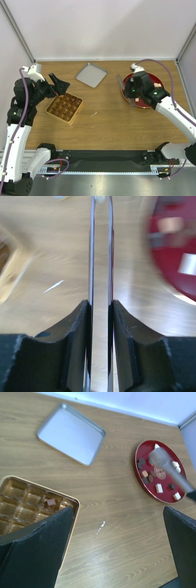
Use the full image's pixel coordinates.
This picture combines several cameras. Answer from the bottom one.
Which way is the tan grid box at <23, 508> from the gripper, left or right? left
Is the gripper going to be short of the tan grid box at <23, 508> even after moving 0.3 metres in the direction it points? No.
